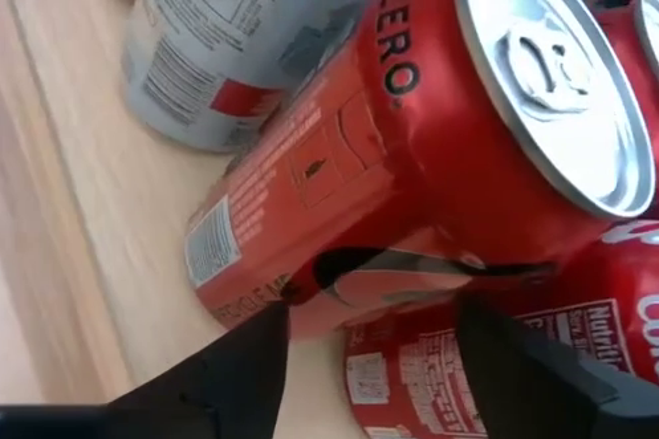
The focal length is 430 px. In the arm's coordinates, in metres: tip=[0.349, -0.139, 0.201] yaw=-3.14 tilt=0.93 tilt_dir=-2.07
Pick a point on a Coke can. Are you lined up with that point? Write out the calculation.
Coke can: pixel (415, 186)
Where the gripper would land if lowered straight down: (378, 313)
Gap right in the picture ≈ -0.019 m (as if seen from straight overhead; perspective puts the point's pixel right of the landing spot)
Gap up in the picture ≈ 0.013 m
Picture right, in the arm's axes = (cos(yaw), sin(yaw)) = (cos(-3.14), sin(-3.14)) = (-1.000, -0.002)
Picture up, in the arm's axes = (-sin(yaw), cos(yaw)) = (0.002, -1.000)
Move = gap right × picture right + gap up × picture up = -0.019 × (-1.000, -0.002) + 0.013 × (0.002, -1.000) = (0.019, -0.013) m
Target = tip + move = (0.349, -0.139) + (0.019, -0.013) = (0.368, -0.152) m
Distance to move = √(0.019² + (-0.013)²) = 0.023 m
Lined up (within 0.02 m)? 0.023 ≥ 0.02, so no
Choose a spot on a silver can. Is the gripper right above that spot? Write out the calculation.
Silver can: pixel (212, 106)
Where the gripper would land if lowered straight down: (378, 313)
Gap right in the picture ≈ -0.042 m
Gap up in the picture ≈ 0.068 m
Picture right, in the arm's axes = (cos(yaw), sin(yaw)) = (cos(-3.14), sin(-3.14)) = (-1.000, -0.002)
Picture up, in the arm's axes = (-sin(yaw), cos(yaw)) = (0.002, -1.000)
Move = gap right × picture right + gap up × picture up = -0.042 × (-1.000, -0.002) + 0.068 × (0.002, -1.000) = (0.042, -0.068) m
Target = tip + move = (0.349, -0.139) + (0.042, -0.068) = (0.391, -0.207) m
Distance to move = √(0.042² + (-0.068)²) = 0.080 m
Lined up (within 0.02 m)? 0.080 ≥ 0.02, so no
